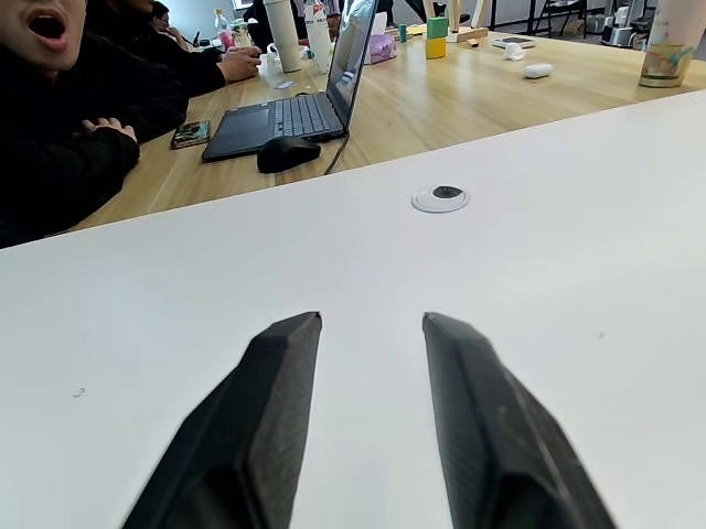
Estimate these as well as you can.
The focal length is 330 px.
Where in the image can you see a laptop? 291,111
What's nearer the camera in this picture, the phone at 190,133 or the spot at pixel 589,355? spot at pixel 589,355
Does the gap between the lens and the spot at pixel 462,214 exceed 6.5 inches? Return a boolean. true
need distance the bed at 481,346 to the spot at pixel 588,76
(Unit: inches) bed not found
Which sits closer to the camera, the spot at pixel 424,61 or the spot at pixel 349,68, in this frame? spot at pixel 349,68
